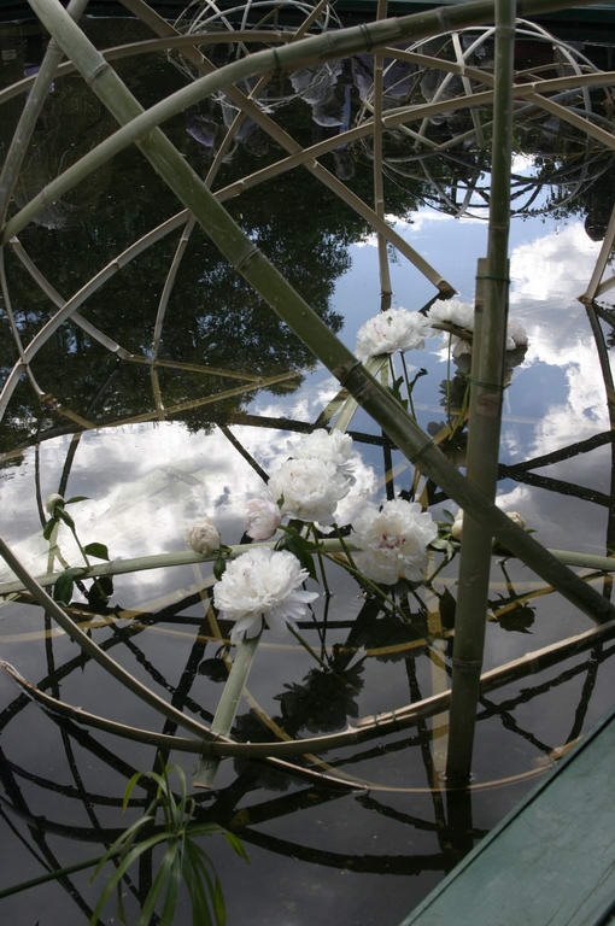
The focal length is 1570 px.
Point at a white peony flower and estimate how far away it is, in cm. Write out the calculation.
Pixel: (262, 592)
Edges: (220, 614), (304, 569)
Span in pixels = √((304 - 220)² + (614 - 569)²) = 95 px
True span ≈ 14.7 cm
Depth = focal length · true span / span in pixels = 1570 · 14.7 / 95 = 242.9 cm
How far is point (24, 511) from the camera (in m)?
3.327
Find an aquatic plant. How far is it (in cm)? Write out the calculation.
Pixel: (173, 860)
Edges: (157, 772), (173, 922)
Span in pixels = √((173 - 157)² + (922 - 772)²) = 151 px
True span ≈ 19.8 cm
Depth = focal length · true span / span in pixels = 1570 · 19.8 / 151 = 205.9 cm
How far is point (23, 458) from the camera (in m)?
3.590
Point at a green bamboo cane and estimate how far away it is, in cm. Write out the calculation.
Pixel: (227, 707)
Edges: (200, 786), (258, 634)
Span in pixels = √((258 - 200)² + (786 - 634)²) = 163 px
True span ≈ 25.3 cm
Depth = focal length · true span / span in pixels = 1570 · 25.3 / 163 = 243.7 cm
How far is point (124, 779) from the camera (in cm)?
243.5
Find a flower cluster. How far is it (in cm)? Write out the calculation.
Pixel: (304, 485)
Edges: (249, 535), (351, 439)
Span in pixels = √((351 - 249)² + (535 - 439)²) = 140 px
True span ≈ 23.0 cm
Depth = focal length · true span / span in pixels = 1570 · 23.0 / 140 = 257.9 cm
